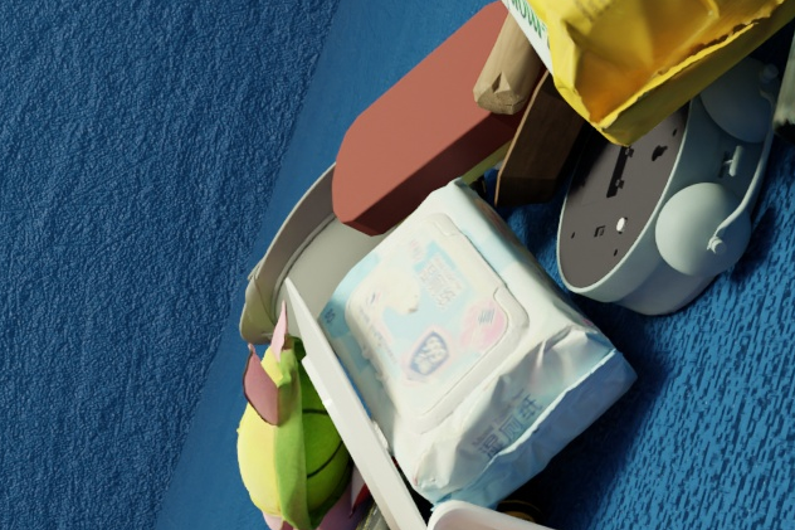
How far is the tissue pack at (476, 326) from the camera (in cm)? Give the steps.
Edges: (365, 254), (550, 462)
Actual size ≈ 14.1 cm
Size in pixels = √((550 − 365)² + (462 − 254)²) = 278 px
Focal length ≈ 1150 px
Depth = focal length × actual size / size in pixels = 1150 × 14.1 / 278 = 58.3 cm
